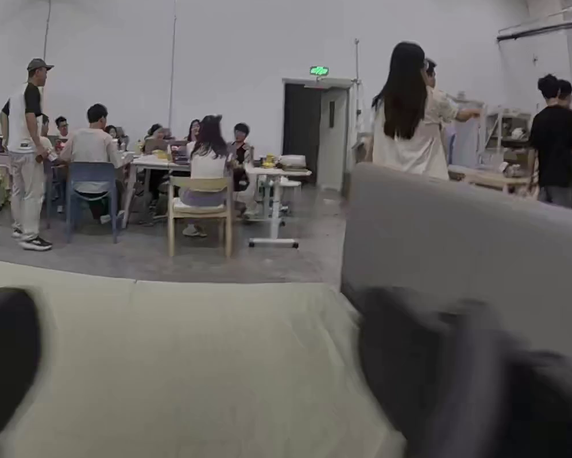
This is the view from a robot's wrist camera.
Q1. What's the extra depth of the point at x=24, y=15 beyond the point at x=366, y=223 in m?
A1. Something like 2.66 meters.

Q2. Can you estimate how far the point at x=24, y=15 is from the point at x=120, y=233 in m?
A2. Estimated: 5.18 meters.

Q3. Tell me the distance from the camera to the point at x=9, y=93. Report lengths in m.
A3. 4.26 meters.

